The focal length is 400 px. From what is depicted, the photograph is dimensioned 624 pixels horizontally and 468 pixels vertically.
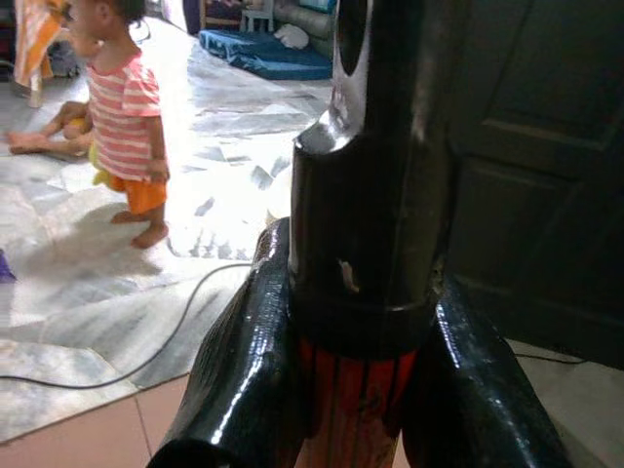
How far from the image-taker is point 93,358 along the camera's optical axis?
96.5cm

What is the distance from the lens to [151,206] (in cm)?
121.9

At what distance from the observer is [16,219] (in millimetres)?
1339

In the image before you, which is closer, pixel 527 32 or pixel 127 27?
pixel 527 32

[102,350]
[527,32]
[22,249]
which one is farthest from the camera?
[22,249]

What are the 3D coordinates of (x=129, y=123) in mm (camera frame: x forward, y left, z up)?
(1047, 490, 283)

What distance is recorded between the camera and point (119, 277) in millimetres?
1189

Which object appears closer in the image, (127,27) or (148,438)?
(148,438)

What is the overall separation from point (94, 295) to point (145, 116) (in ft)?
1.716

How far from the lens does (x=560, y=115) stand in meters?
0.834

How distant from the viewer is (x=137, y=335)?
1032 millimetres

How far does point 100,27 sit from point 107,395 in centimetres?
87.4

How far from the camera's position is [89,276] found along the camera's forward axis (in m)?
1.177

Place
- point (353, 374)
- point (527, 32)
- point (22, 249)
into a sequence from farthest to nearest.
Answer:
point (22, 249), point (527, 32), point (353, 374)

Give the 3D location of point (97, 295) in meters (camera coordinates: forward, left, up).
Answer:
(1.123, 0.615, -0.185)

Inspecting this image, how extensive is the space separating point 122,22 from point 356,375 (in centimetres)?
116.8

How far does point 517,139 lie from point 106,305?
3.681 feet

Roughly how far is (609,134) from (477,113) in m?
0.270

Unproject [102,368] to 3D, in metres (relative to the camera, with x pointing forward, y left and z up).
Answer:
(0.949, 0.509, -0.329)

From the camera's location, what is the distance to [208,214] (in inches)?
58.83

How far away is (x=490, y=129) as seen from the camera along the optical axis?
0.875m

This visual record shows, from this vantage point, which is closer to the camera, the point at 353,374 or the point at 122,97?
the point at 353,374

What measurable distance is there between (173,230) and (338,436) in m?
1.425
